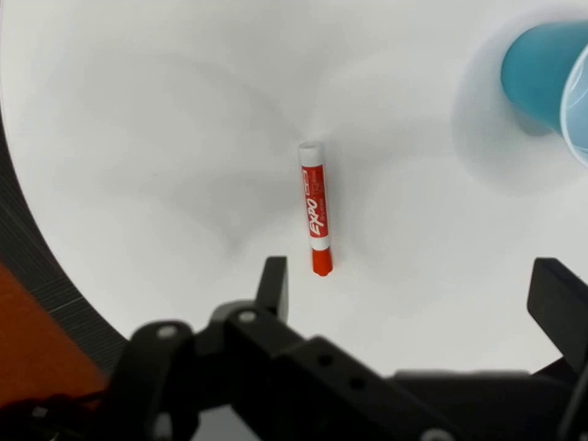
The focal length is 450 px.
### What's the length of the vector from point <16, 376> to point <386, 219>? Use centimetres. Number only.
143.9

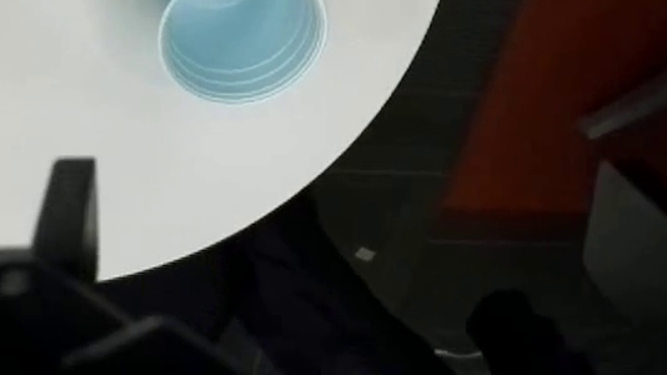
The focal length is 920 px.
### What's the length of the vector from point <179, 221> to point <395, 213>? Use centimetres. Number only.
123.3

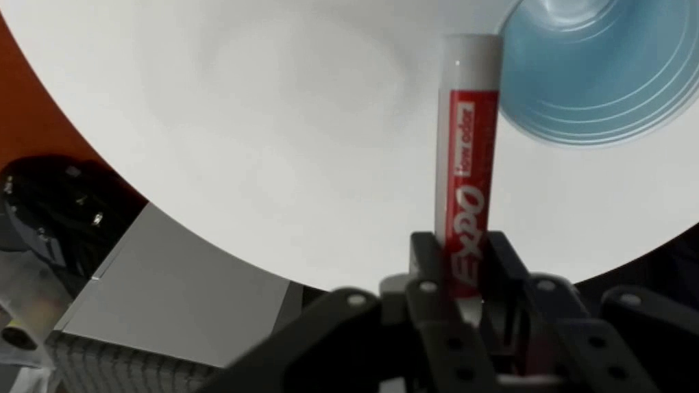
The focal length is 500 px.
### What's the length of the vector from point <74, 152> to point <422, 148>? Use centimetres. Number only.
146.5

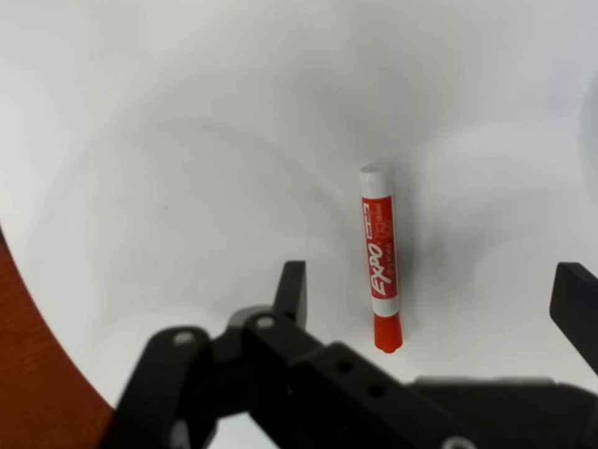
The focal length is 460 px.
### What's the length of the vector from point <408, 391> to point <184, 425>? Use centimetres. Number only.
4.3

